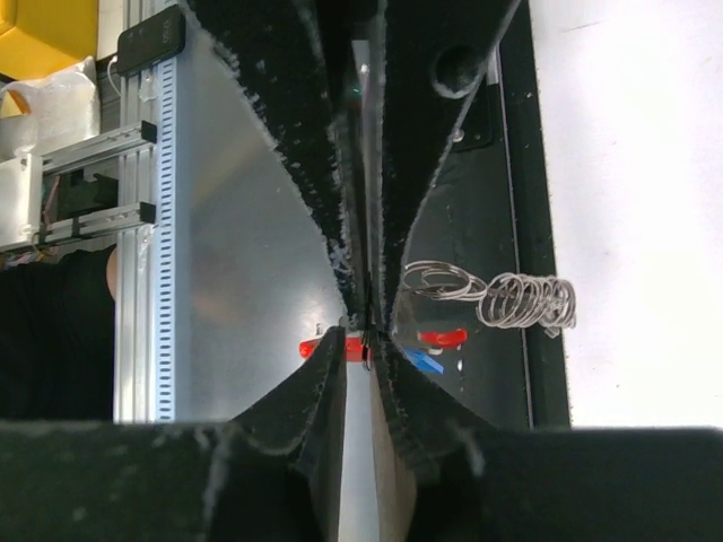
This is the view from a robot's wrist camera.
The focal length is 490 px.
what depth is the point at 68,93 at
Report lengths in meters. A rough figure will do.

2.1 m

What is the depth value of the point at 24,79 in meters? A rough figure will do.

2.1 m

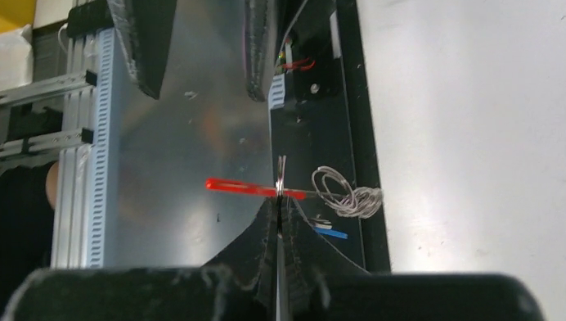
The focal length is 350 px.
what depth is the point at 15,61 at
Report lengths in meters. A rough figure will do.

1.9 m

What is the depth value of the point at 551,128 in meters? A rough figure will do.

0.5 m

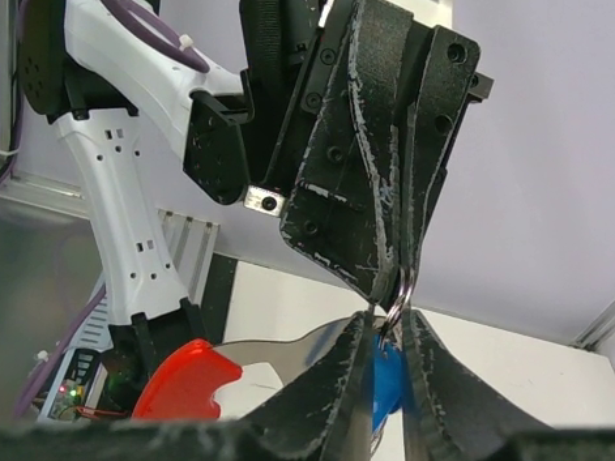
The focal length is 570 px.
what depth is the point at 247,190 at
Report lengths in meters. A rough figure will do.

0.3 m

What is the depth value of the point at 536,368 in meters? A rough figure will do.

0.9 m

